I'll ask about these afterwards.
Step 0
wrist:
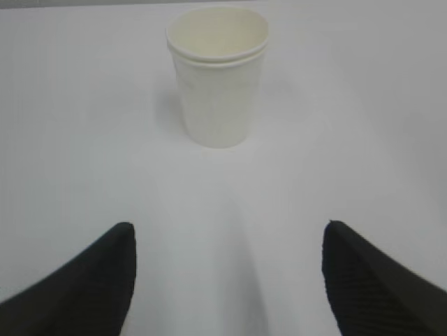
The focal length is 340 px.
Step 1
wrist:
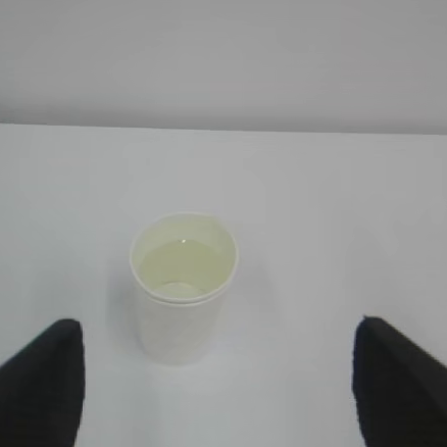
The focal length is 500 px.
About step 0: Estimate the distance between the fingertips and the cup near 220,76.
12.3cm
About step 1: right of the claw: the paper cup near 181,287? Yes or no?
no
